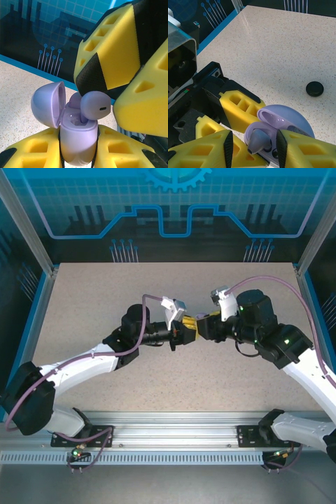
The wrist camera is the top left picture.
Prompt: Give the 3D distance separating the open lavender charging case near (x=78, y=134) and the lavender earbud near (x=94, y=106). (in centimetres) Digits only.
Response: 1.6

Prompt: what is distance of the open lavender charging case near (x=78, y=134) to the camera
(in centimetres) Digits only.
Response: 6.3

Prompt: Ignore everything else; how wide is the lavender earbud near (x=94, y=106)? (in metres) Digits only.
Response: 0.016

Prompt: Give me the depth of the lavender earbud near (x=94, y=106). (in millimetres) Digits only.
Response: 68

